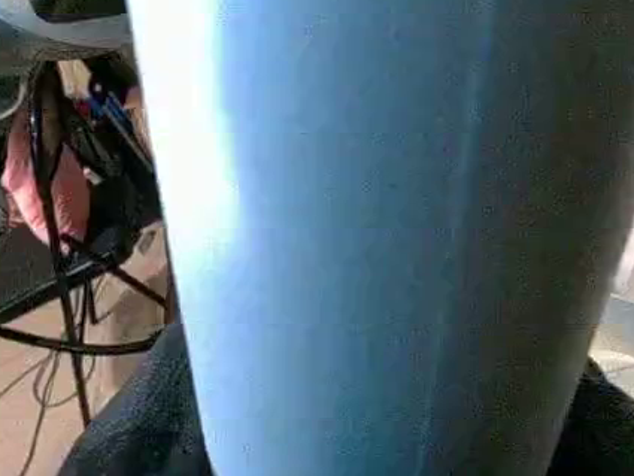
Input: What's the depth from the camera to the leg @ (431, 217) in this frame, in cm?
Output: 4.4
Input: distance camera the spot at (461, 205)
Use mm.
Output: 43
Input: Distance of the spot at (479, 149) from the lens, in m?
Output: 0.042
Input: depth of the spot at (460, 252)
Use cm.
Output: 4.5
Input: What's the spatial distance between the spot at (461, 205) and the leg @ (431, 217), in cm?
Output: 0.2
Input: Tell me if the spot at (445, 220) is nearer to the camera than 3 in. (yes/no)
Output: Yes
